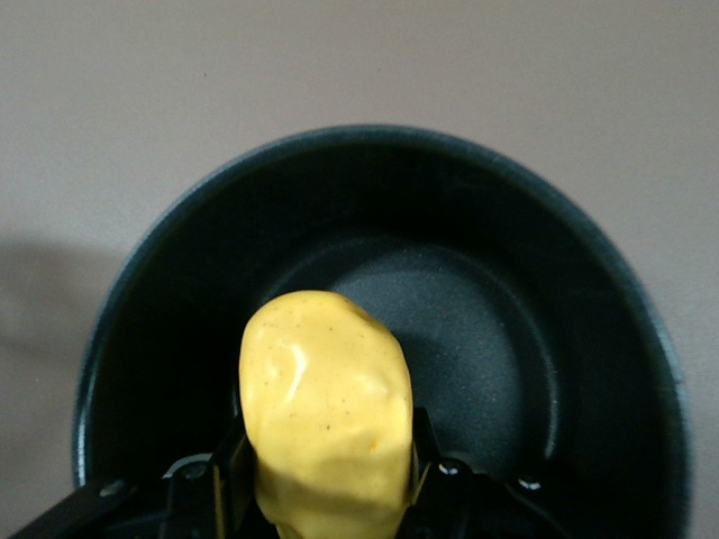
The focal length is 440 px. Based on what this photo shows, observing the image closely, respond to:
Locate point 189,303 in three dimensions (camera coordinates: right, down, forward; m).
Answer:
(-0.063, 0.012, 0.158)

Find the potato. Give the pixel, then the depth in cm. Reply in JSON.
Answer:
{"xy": [326, 404], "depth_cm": 13.1}

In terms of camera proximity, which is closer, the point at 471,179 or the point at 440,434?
the point at 471,179

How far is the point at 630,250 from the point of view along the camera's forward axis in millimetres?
188

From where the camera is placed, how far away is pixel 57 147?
0.26 metres

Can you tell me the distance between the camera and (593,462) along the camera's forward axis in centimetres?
14.2

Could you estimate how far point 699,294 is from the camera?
18.0 cm

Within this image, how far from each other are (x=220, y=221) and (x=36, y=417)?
17.6 centimetres

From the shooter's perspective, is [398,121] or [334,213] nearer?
[334,213]

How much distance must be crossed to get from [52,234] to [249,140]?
5.00 inches

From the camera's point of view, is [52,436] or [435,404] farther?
[52,436]

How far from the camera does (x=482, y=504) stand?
0.342 ft

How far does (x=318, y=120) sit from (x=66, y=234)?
15.6 cm

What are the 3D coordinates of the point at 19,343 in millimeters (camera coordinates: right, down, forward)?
(-188, 39, 236)

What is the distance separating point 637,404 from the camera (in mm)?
118

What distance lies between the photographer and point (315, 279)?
199 millimetres

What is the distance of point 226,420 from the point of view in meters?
0.19

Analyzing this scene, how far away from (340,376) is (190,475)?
0.05 metres
